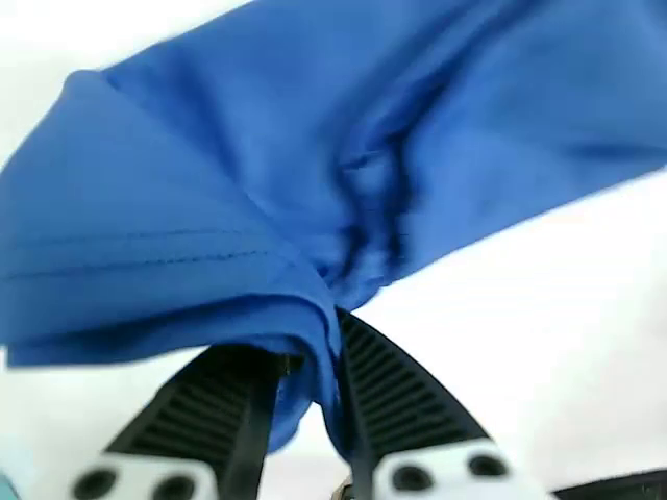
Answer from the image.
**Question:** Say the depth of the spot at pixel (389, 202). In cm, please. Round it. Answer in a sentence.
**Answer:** The distance from the camera to the spot at pixel (389, 202) is 19 cm.

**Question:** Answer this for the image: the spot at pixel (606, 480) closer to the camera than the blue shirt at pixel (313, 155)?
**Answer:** No.

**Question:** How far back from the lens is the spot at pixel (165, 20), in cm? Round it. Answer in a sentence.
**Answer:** The distance between the lens and the spot at pixel (165, 20) is 17 cm.

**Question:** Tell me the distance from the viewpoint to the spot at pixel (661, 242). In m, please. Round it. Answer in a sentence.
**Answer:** From the lens, the spot at pixel (661, 242) is about 0.21 m away.

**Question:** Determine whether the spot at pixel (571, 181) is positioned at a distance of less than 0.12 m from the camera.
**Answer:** No.

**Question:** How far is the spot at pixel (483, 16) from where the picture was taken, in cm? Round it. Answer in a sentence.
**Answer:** The spot at pixel (483, 16) is at a depth of 17 cm.

